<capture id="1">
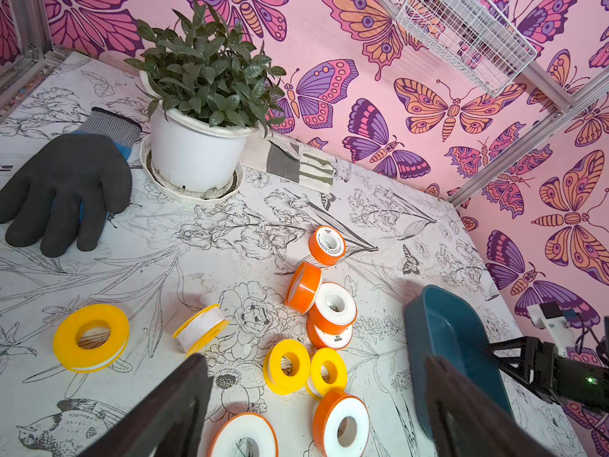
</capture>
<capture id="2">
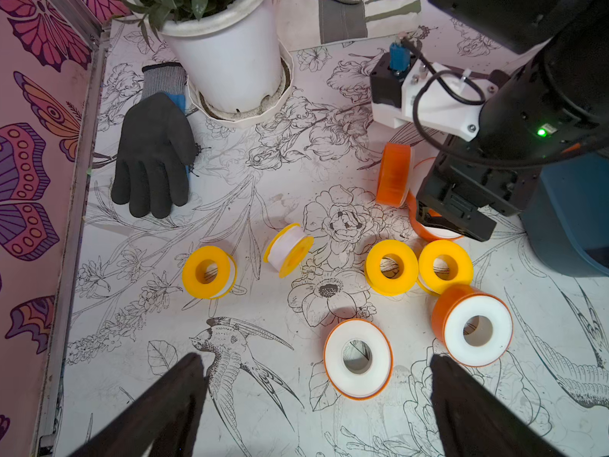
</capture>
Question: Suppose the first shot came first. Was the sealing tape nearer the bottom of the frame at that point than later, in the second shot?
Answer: Yes.

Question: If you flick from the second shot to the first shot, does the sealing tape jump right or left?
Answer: Left.

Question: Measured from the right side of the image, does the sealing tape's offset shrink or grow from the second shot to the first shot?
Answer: Grow.

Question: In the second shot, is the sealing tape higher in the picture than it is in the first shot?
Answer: Yes.

